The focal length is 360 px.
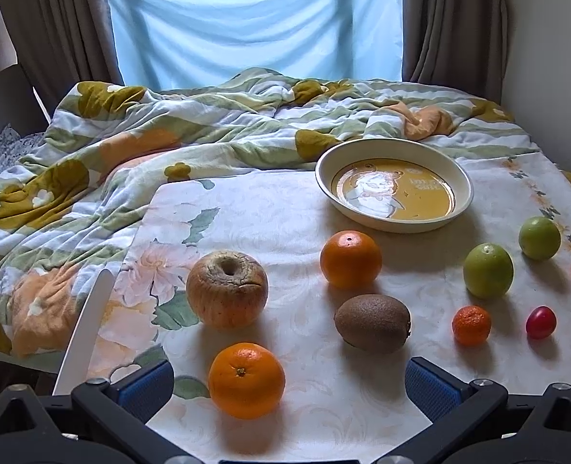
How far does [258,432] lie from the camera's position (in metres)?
0.237

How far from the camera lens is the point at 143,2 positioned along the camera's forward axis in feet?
4.199

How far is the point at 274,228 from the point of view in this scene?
0.411m

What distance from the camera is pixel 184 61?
1.488 meters

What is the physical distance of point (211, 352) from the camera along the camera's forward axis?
0.967 feet

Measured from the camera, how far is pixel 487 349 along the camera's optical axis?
0.270 meters

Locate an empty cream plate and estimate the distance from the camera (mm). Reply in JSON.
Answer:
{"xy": [394, 184], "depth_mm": 454}

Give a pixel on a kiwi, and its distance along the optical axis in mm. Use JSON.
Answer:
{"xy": [372, 323], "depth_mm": 264}

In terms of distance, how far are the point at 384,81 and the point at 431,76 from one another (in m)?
0.268

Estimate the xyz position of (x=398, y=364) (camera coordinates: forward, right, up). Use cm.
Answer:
(27.0, 9.3, -10.7)

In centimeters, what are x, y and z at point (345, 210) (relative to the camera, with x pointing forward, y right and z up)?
(38.2, 6.3, 2.4)

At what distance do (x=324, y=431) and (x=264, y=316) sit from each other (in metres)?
0.121

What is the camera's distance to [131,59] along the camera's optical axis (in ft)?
4.742

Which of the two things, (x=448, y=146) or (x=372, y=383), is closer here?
(x=372, y=383)

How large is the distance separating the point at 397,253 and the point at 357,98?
0.918m

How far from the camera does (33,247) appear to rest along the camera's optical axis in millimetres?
720

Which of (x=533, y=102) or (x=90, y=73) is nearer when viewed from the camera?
(x=533, y=102)

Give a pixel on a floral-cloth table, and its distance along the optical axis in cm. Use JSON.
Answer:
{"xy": [299, 213], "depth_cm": 42.9}

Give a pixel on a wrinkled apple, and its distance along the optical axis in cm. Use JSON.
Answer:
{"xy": [227, 296], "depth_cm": 27.2}

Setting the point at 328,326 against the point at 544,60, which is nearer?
the point at 328,326

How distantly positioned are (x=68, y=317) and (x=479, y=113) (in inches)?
52.15

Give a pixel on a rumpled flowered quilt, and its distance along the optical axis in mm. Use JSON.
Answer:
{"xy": [96, 170], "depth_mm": 910}
